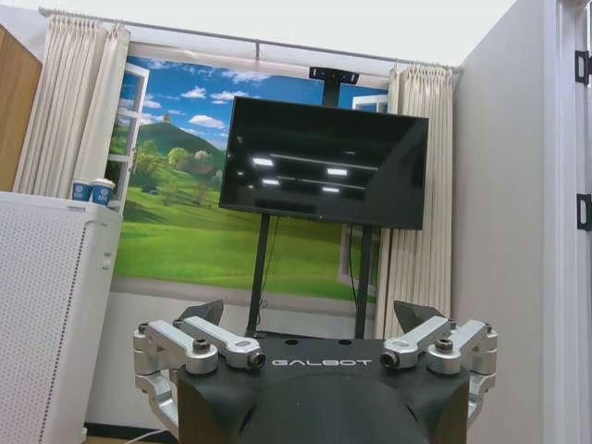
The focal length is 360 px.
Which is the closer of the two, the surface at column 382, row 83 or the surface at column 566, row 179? surface at column 566, row 179
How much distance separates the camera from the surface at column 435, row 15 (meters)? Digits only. 1.82
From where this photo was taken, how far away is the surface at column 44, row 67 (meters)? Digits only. 1.85
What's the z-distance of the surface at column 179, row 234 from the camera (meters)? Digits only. 1.92
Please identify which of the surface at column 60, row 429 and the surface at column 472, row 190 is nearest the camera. surface at column 60, row 429
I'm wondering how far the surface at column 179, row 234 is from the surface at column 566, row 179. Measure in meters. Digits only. 1.69
